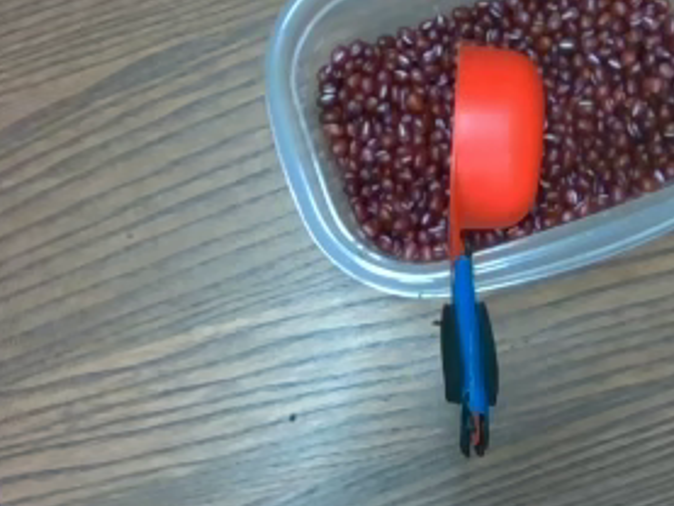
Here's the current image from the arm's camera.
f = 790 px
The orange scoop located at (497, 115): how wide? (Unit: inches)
1.1
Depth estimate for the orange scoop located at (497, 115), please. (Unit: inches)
9.8
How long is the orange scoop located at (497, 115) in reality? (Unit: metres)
0.058
